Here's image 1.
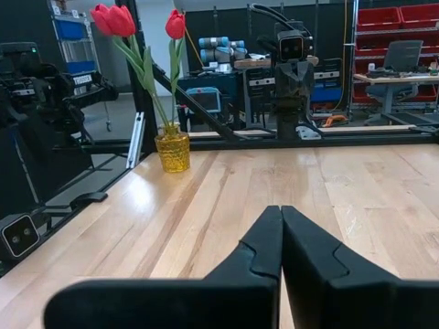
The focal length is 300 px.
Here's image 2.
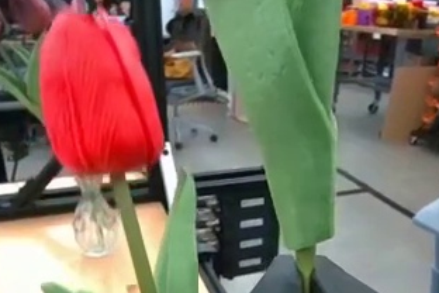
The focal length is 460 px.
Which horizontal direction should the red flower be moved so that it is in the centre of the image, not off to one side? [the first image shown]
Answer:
right
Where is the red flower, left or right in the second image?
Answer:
left
